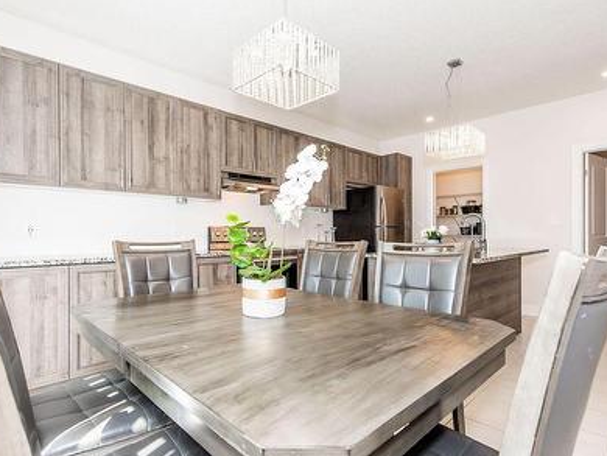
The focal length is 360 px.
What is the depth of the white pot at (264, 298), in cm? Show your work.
Endpoints: (241, 298), (286, 298)
Physical span ≈ 17.9 cm
Span in the image = 286 - 241 = 45 px
Depth = focal length × physical span / span in the image = 360 × 17.9 / 45 = 143.2 cm
